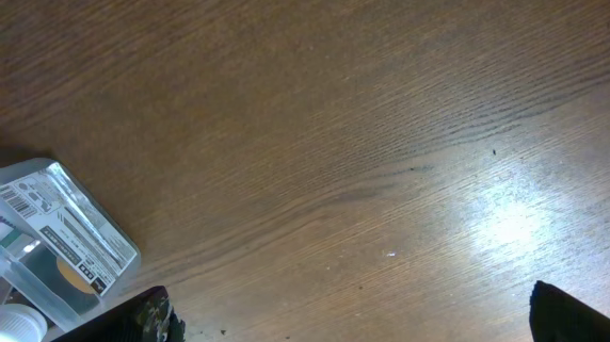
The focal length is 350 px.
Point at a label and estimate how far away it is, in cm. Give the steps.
Pixel: (44, 196)
Edge pixels: (25, 176), (122, 273)
Apparent size = √((122 - 25)² + (273 - 176)²) = 137 px
Actual size ≈ 9.0 cm
Depth = focal length · actual size / apparent size = 350 · 9.0 / 137 = 23.0 cm
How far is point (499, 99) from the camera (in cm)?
26.8
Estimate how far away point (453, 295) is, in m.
0.333
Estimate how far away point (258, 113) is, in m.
0.262
